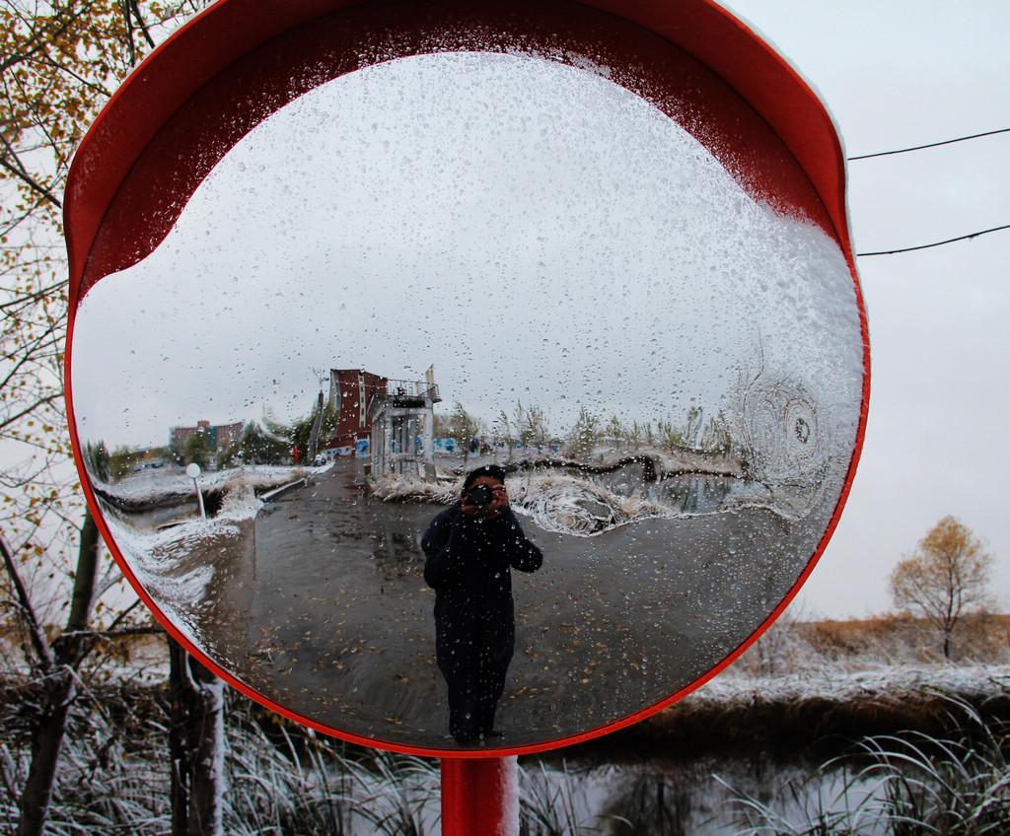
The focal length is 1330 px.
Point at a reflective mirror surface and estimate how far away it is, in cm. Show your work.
Pixel: (455, 368)
Endpoints: (79, 434), (860, 374)
Span in the image = √((860 - 79)² + (434 - 374)²) = 783 px
Real span ≈ 78.0 cm
Depth = focal length × real span / span in the image = 1330 × 78.0 / 783 = 132.5 cm
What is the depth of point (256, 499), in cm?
133.4
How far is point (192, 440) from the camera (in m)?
1.33
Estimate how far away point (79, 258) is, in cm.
140.7
